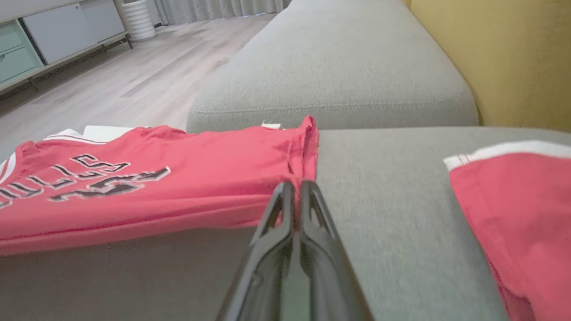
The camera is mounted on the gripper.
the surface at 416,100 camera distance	48.5cm
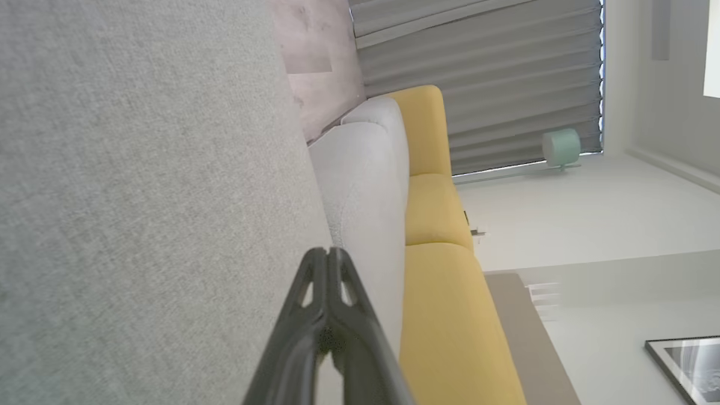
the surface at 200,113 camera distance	19.7cm
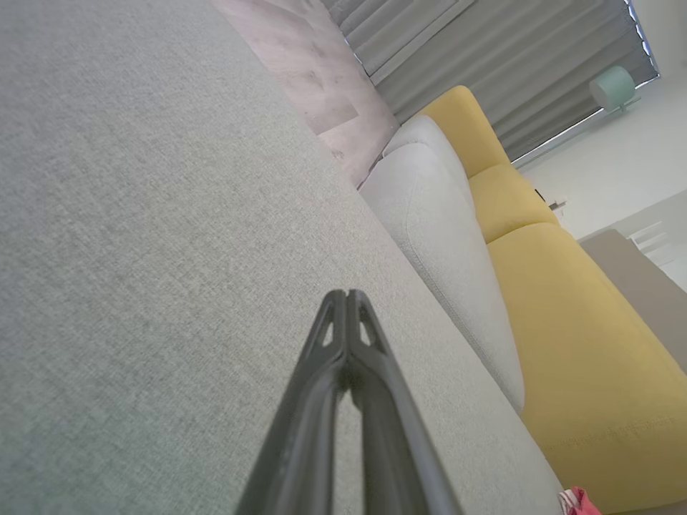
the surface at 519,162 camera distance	336.9cm
